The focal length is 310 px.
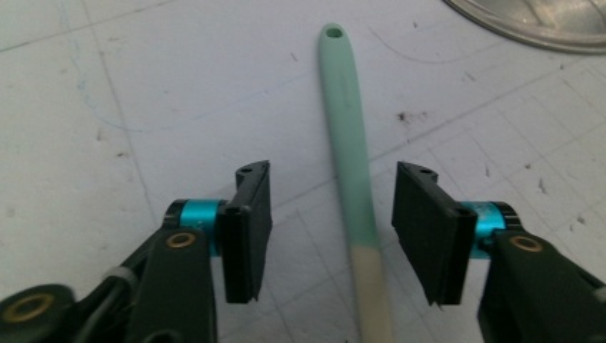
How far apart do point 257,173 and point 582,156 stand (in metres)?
0.132

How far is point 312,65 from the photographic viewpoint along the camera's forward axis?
14.5 centimetres

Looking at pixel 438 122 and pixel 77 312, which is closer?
pixel 77 312

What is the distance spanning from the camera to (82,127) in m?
0.128

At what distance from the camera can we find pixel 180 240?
0.066m

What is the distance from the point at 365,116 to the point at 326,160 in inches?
1.09

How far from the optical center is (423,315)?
9.9 centimetres

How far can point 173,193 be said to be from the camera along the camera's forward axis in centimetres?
11.6

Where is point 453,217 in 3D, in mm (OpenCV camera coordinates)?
(32, 10, 67)

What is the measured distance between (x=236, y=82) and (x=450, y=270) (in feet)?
0.372

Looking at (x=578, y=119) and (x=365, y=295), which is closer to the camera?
(x=365, y=295)

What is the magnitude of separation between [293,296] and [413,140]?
0.077 m

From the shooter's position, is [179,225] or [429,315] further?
[429,315]

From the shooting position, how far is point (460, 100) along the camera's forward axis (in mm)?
137

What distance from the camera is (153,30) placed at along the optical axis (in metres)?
0.153

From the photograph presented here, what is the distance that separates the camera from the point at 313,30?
0.155 meters

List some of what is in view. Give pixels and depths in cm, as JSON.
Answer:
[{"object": "spatula", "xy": [350, 172], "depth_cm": 11.9}]

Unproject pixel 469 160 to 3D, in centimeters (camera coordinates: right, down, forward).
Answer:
(6.7, -0.4, 12.4)
